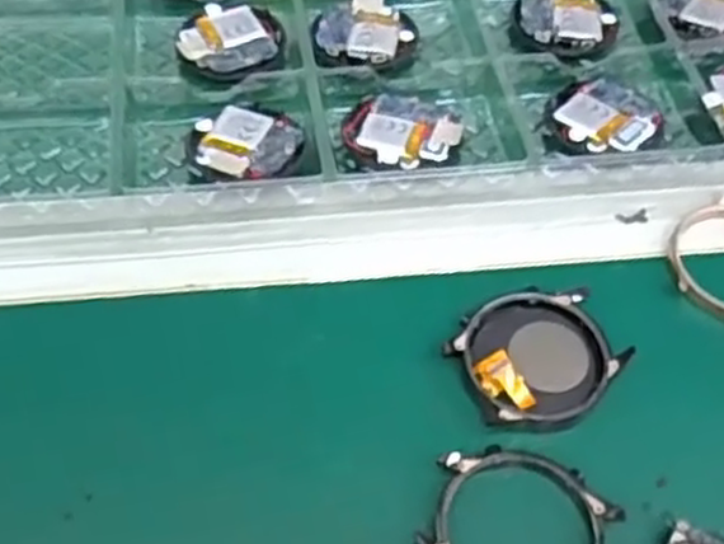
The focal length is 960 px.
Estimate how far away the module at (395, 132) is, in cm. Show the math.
Edges: (340, 130), (465, 130)
Actual size ~ 4.6 cm
Apparent size = 465 - 340 = 125 px
Distance from the camera = focal length * actual size / apparent size = 960 * 4.6 / 125 = 35.3 cm
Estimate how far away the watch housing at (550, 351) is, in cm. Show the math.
Edges: (443, 352), (634, 352)
Actual size ~ 6.0 cm
Apparent size = 634 - 443 = 191 px
Distance from the camera = focal length * actual size / apparent size = 960 * 6.0 / 191 = 30.2 cm
